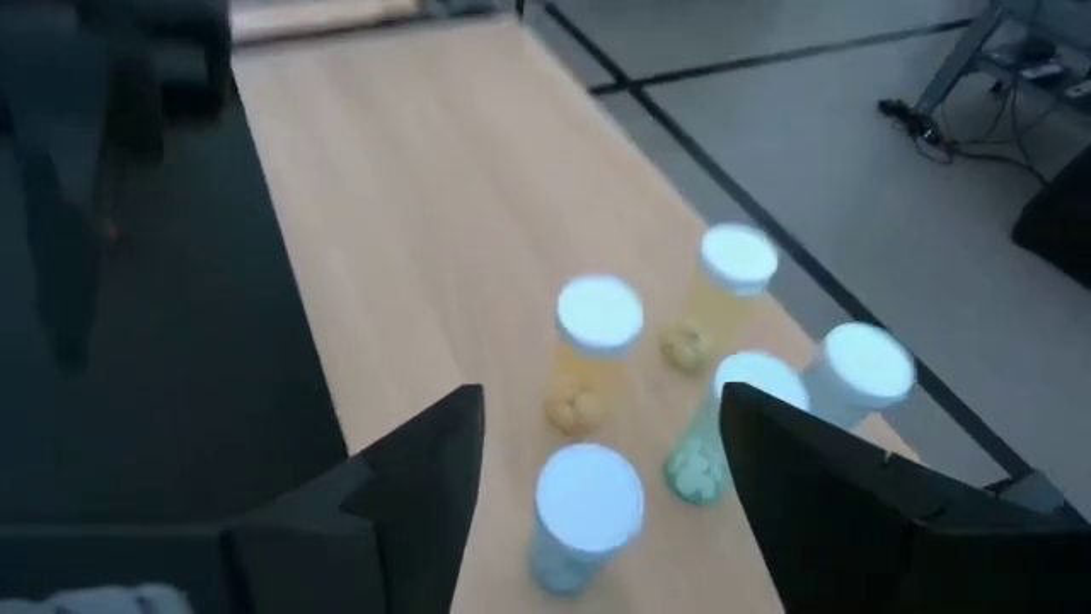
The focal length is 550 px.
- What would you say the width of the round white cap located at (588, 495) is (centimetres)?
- Roughly 2.6 centimetres.
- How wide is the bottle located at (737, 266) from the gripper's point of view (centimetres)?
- I'd put it at 2.3 centimetres.
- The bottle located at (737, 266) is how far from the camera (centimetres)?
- It's roughly 18.6 centimetres from the lens.
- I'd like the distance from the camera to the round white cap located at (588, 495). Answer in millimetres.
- The depth is 132 millimetres.
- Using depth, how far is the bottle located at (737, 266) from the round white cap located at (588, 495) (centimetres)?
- Estimated: 9.7 centimetres.
